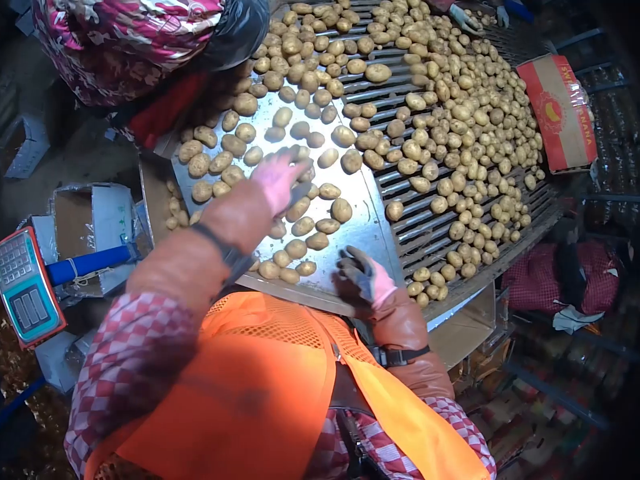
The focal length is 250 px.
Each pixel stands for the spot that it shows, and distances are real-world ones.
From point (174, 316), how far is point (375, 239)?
0.472 meters

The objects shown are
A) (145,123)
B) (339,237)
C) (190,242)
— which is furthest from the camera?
(339,237)

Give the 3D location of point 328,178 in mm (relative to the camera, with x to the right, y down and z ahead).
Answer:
(21, -142, 556)

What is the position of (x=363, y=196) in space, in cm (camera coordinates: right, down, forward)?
(10.5, -10.2, 57.2)

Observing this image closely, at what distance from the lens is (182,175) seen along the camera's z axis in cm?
48.3

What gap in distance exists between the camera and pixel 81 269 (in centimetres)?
43.0

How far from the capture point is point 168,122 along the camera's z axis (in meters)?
0.381

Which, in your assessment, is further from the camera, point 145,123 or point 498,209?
point 498,209

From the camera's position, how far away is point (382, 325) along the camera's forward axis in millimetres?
424

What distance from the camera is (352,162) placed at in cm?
51.7

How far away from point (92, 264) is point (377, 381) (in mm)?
775

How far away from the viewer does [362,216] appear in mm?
577

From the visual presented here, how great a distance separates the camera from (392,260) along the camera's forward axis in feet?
1.977

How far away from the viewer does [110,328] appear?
170 mm

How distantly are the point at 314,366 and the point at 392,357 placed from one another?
0.792 feet

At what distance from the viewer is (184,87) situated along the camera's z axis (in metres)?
0.352

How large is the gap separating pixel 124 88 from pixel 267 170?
0.304 m

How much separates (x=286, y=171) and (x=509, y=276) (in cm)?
112.2

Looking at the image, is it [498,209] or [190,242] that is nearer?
[190,242]

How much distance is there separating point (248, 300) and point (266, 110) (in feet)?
1.397

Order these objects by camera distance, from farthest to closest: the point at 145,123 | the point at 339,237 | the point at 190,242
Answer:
the point at 339,237 → the point at 145,123 → the point at 190,242

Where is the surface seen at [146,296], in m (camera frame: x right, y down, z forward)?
(-0.190, 0.066, 0.219)
